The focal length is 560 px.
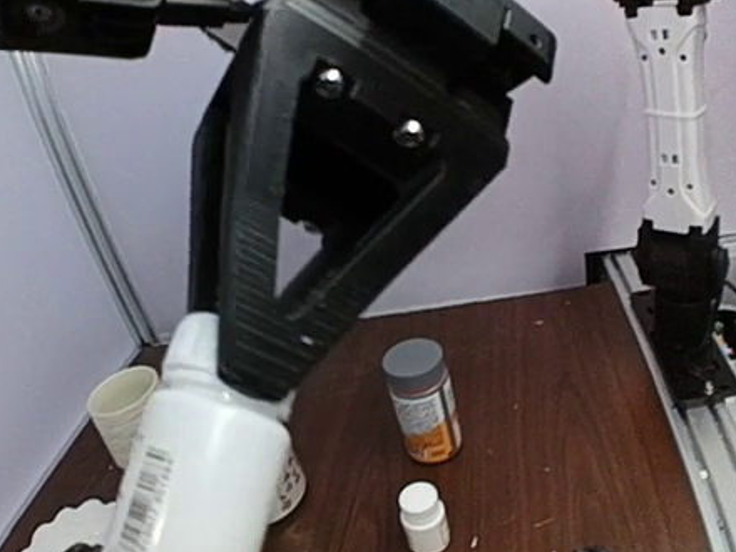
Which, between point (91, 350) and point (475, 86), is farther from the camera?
point (91, 350)

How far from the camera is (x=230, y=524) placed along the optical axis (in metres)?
0.096

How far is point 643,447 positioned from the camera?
0.439 m

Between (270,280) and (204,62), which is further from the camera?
(204,62)

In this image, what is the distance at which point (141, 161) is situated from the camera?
769 millimetres

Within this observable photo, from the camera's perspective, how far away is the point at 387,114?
11.5 centimetres

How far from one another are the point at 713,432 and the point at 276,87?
1.594ft

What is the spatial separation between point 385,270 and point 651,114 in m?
0.407

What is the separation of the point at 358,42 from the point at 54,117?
2.643 feet

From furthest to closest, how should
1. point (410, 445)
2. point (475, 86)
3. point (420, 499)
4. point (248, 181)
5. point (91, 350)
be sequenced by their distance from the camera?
point (91, 350) > point (410, 445) > point (420, 499) > point (475, 86) > point (248, 181)

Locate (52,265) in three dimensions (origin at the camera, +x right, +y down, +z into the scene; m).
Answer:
(-0.455, -0.019, 0.727)

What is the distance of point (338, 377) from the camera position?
0.654 metres

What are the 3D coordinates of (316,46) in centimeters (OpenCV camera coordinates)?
(-1.0, -4.7, 10.8)

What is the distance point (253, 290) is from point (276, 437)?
0.029 meters

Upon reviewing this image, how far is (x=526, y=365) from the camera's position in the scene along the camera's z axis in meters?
0.586

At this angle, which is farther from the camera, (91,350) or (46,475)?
(91,350)

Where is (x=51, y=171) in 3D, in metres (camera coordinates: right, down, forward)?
(-0.477, -0.162, 0.750)

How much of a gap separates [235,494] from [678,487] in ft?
1.389

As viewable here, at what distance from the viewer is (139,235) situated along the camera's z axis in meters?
0.827

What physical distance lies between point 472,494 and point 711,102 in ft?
1.834

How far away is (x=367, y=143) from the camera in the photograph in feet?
0.399

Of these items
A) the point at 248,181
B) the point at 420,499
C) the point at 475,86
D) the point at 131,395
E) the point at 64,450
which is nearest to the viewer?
the point at 248,181

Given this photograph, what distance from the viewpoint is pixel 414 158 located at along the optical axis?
12.3 cm
